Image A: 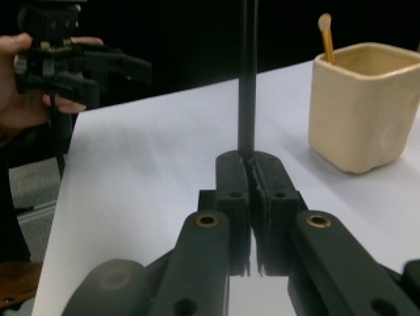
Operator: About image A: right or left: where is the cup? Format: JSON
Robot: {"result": "right"}
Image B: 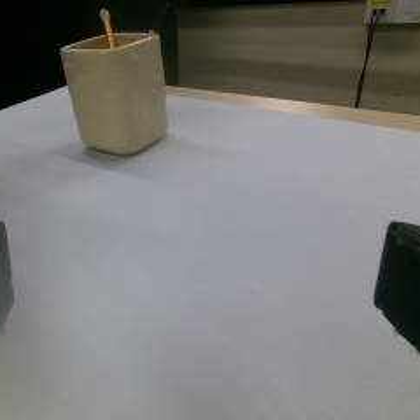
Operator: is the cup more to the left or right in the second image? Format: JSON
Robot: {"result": "left"}
